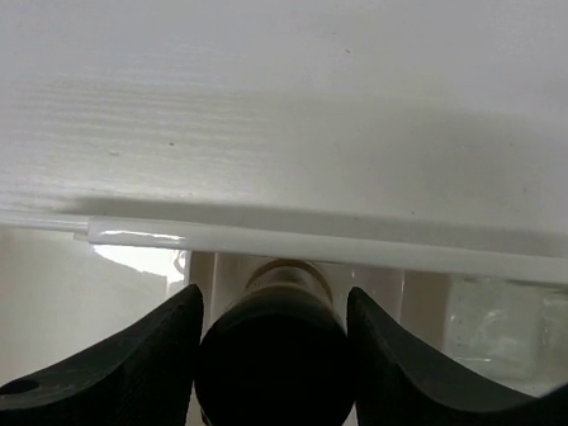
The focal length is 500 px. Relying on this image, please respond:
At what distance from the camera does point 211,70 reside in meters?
0.231

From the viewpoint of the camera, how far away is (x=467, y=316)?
0.223m

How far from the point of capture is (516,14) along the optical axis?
22.6 centimetres

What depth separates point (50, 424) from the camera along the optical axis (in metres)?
0.058

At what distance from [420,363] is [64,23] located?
8.80 inches

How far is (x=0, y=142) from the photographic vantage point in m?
0.234

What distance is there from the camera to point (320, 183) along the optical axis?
0.230m

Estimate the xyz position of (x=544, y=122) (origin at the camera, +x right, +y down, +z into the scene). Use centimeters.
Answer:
(11.9, -4.2, 22.6)

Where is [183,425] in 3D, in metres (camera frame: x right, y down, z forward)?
(-0.026, 0.054, 0.125)

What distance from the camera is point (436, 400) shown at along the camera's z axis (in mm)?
65

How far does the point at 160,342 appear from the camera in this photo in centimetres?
10.4

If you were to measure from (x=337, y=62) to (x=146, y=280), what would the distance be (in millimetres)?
133

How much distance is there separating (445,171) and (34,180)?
0.190 meters

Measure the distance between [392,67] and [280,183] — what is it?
0.240 feet

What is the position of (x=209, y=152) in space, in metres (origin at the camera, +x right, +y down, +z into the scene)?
(-0.034, -0.028, 0.231)

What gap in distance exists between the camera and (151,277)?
23.0 centimetres

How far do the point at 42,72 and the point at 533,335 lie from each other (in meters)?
0.256

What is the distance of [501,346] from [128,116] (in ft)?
0.660
